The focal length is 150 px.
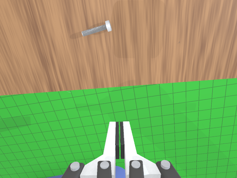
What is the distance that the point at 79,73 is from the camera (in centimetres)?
16.5

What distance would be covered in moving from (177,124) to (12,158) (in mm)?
245

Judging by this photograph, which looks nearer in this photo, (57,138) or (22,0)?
(22,0)

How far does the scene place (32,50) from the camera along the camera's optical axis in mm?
157

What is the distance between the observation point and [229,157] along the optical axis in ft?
0.69

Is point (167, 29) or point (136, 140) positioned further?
point (136, 140)

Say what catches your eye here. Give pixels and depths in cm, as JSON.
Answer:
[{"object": "bolt", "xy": [97, 29], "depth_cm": 14.0}]

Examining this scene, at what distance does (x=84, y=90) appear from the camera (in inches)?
6.89

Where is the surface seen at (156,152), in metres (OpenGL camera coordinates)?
(0.053, -0.090, -0.212)

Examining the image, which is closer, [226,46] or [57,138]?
[226,46]

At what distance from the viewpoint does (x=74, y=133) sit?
20.2cm

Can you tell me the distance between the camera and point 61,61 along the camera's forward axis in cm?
16.1

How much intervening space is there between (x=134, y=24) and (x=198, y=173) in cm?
23.2

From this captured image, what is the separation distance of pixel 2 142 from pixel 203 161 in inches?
11.36

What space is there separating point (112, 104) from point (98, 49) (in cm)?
6.7

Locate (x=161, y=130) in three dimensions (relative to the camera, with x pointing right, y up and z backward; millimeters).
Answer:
(56, -55, -196)

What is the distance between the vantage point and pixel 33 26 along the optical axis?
0.482ft

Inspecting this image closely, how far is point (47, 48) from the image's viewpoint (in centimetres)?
15.5
